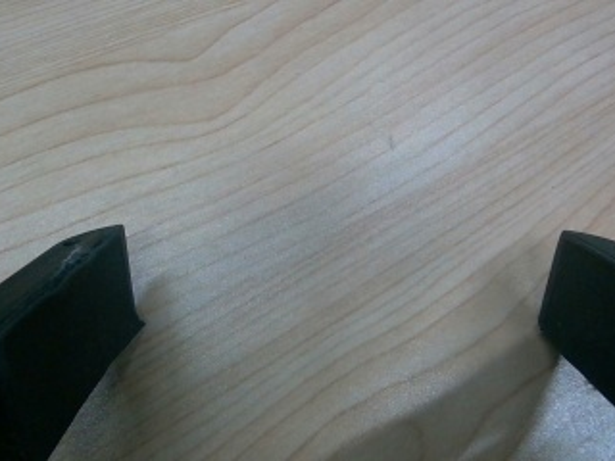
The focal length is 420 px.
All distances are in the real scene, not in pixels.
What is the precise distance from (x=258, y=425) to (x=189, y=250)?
0.043m

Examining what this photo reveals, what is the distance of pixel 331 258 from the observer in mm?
101

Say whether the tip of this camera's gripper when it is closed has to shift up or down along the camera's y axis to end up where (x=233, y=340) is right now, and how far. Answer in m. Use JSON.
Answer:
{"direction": "down", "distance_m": 0.018}

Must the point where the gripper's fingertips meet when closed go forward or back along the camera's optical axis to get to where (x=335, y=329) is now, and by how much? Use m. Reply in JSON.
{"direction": "back", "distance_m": 0.019}

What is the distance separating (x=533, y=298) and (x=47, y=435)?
0.100 m

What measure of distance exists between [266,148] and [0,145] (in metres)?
0.073

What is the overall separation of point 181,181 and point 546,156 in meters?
0.099

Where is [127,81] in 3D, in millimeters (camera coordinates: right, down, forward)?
(-53, -44, 122)

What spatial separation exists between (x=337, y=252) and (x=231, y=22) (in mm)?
86

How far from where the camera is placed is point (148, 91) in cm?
12.0

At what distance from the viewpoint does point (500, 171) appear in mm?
113

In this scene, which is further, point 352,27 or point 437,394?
point 352,27

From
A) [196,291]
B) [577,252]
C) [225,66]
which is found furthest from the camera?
[225,66]

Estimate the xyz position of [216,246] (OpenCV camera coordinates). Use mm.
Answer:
(-22, 4, 101)

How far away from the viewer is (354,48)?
13.0 cm

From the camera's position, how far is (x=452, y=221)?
106mm

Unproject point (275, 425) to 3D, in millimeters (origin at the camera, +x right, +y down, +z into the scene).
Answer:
(-7, 40, 85)

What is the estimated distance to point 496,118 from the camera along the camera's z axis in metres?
0.120

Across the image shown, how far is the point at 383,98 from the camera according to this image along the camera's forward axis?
0.400 ft

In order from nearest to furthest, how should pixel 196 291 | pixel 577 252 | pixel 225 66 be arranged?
pixel 577 252, pixel 196 291, pixel 225 66

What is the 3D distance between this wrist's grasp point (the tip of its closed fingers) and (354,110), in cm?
4.2

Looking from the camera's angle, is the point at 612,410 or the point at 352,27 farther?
the point at 352,27

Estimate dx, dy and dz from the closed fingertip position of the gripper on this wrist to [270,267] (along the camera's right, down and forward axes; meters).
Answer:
(-0.017, 0.002, -0.013)

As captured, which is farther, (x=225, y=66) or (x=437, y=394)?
(x=225, y=66)

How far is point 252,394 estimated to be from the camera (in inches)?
3.45

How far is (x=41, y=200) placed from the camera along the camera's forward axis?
0.344 feet

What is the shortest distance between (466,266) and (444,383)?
28mm
